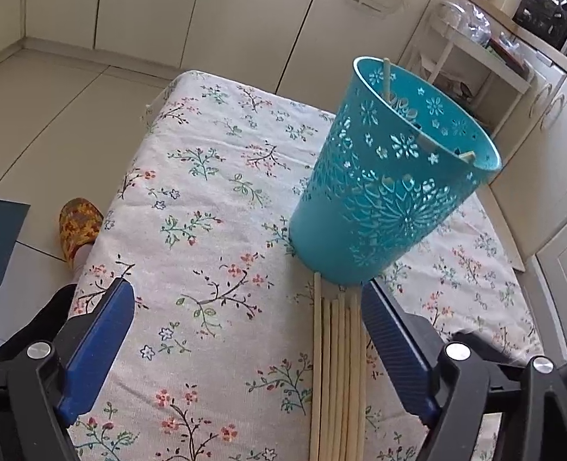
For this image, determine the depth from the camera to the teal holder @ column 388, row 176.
The teal holder @ column 388, row 176 appears at a camera distance of 19.5 centimetres.

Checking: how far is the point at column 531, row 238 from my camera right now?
The point at column 531, row 238 appears at a camera distance of 78.3 centimetres.

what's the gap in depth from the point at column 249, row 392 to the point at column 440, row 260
Measured from the camera, the point at column 440, row 260 sits behind the point at column 249, row 392 by 16.2 centimetres.

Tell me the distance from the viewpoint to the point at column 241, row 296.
Relative to the camera, the point at column 241, row 296 sits at a depth of 24.5 centimetres.

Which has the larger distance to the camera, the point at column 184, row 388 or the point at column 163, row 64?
Given the point at column 184, row 388 and the point at column 163, row 64, the farther one from the lens is the point at column 163, row 64.

